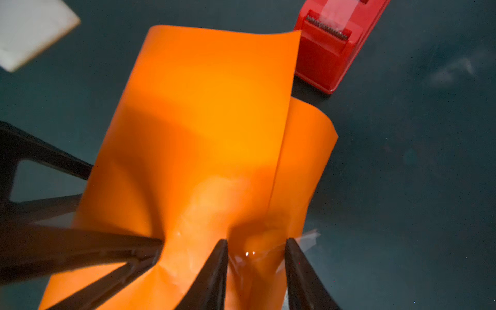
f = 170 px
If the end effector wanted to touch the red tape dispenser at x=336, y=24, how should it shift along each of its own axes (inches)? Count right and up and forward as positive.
(+2.2, +4.2, +3.0)
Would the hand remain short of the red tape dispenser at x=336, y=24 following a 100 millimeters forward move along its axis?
No.
